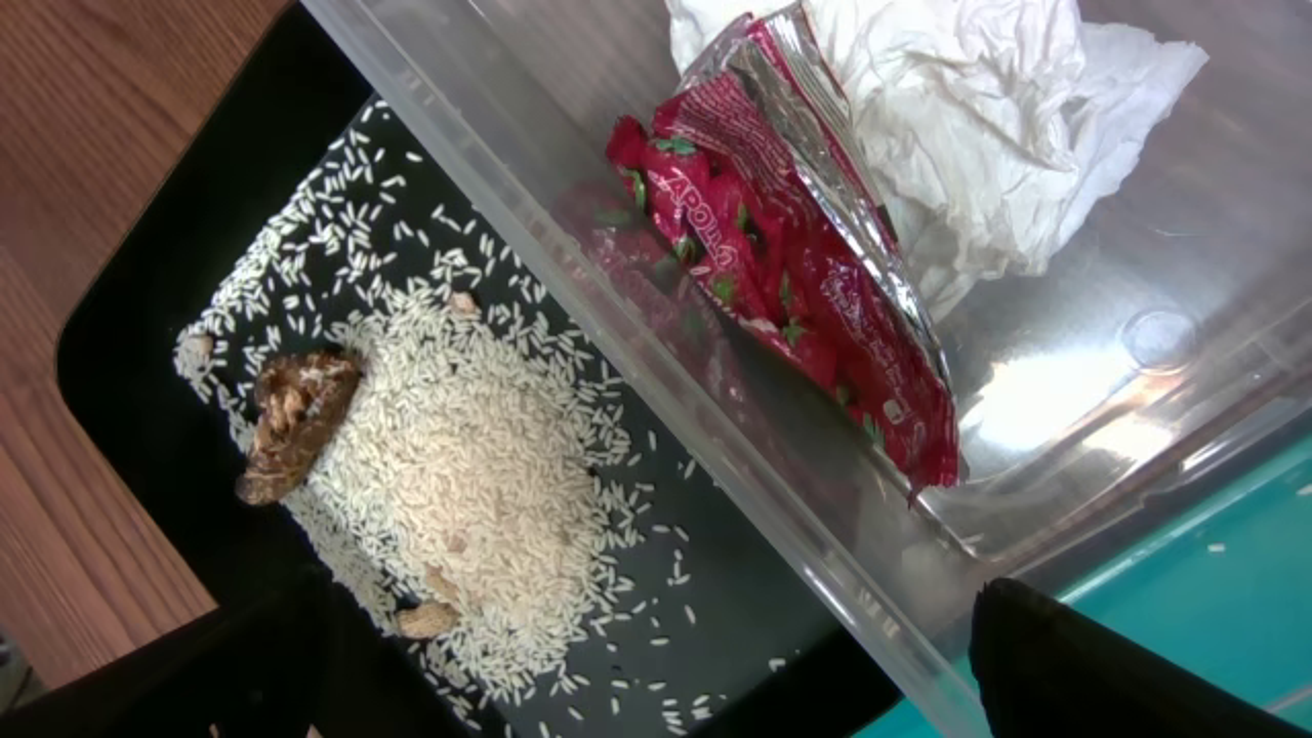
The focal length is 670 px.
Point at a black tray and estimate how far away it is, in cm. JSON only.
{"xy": [298, 93], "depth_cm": 22.2}
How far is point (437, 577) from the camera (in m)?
0.25
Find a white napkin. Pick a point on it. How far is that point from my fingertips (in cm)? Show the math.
Where the fingertips would meet: pixel (651, 606), depth ≈ 9.5 cm
White napkin: pixel (1009, 95), depth ≈ 15.9 cm
Ahead = object depth - fingertip depth = 15.9 - 9.5 = 6.4 cm
Right of the fingertips ≈ 8.6 cm
Down from the fingertips ≈ -10.0 cm
Total distance = √(ahead² + right² + down²) = √(6.4² + 8.6² + (-10.0)²) = 14.7 cm
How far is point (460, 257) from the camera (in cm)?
23.8
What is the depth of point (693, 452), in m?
0.12
